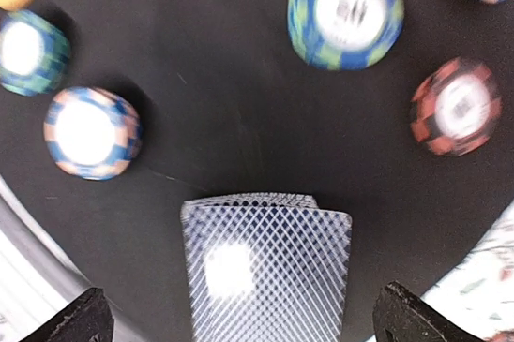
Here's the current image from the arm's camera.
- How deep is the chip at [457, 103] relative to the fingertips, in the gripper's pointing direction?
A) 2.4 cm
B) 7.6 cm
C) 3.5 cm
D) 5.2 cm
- D) 5.2 cm
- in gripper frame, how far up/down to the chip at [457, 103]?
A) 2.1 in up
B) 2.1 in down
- A) 2.1 in up
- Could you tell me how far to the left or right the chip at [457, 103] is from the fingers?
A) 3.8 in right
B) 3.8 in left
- A) 3.8 in right
